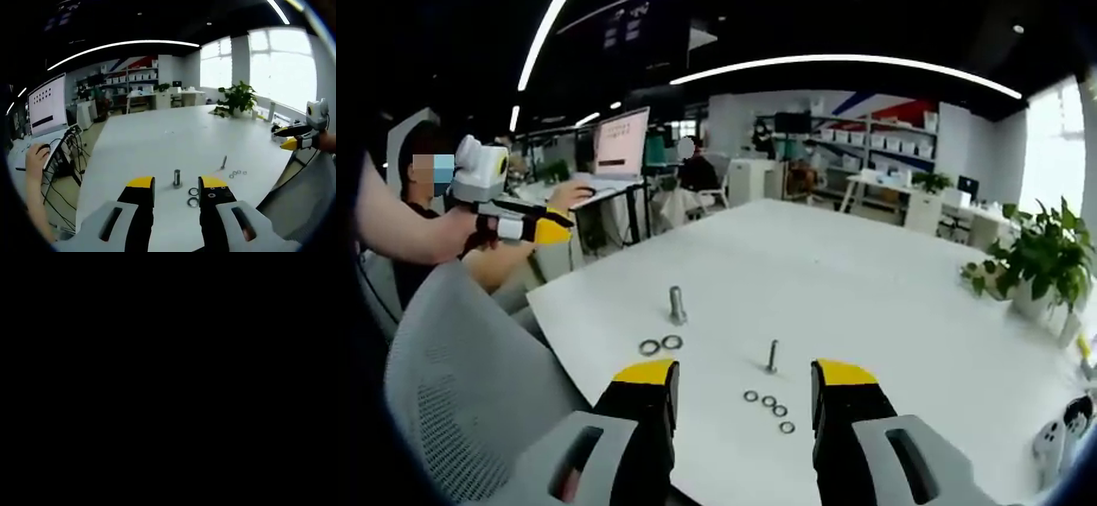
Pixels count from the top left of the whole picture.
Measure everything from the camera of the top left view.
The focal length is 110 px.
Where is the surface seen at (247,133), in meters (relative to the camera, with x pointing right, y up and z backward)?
(0.508, -0.036, -0.661)

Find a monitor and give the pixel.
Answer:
(47, 106)

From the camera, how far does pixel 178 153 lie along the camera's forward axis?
49.6 centimetres

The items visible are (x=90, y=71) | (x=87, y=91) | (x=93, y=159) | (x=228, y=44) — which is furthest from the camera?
(x=90, y=71)

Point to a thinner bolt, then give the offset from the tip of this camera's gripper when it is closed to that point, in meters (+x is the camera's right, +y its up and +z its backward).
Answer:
(224, 162), offset (0.187, -0.078, -0.249)

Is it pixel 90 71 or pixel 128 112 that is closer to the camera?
pixel 128 112

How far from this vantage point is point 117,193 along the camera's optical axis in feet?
0.914

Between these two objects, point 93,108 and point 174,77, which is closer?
point 93,108

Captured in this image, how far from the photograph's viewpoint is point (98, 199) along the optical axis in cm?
23.7

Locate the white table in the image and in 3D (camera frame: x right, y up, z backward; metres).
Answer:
[173,136], at (-0.009, -0.051, -0.644)

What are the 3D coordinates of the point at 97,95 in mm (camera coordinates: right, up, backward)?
(-2848, 1179, -3222)

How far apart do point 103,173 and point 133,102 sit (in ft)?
16.186

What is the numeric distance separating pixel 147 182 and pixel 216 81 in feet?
13.177

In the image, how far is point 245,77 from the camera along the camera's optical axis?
215.8cm

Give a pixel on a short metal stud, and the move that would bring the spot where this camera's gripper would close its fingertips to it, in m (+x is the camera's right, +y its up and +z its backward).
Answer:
(177, 177), offset (0.010, -0.099, -0.187)

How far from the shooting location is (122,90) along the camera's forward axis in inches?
186.05

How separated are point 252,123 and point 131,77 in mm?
5273

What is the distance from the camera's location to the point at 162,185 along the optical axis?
12.99 inches

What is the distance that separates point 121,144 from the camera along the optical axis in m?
0.561

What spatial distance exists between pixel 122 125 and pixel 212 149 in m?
0.691

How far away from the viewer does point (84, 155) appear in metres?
1.610

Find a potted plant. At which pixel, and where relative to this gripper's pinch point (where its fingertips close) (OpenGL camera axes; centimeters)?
(239, 97), offset (59.9, 33.3, -75.2)
